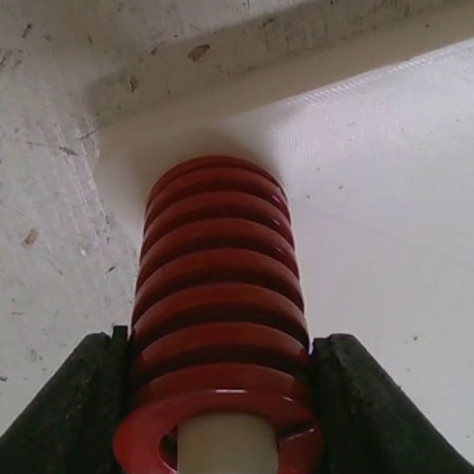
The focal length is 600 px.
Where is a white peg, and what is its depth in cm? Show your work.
Location: (225, 465)
Opposite edges: (178, 464), (277, 464)
Apparent span = 277 - 178 = 99 px
Physical span ~ 1.3 cm
Distance from the camera = focal length * physical span / apparent span = 600 * 1.3 / 99 = 7.9 cm
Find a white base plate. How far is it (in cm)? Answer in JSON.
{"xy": [444, 213], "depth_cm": 13.1}
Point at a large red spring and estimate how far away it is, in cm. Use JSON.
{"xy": [217, 289], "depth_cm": 8.7}
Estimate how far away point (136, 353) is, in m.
0.086
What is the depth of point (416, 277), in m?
0.141
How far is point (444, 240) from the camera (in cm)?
13.5
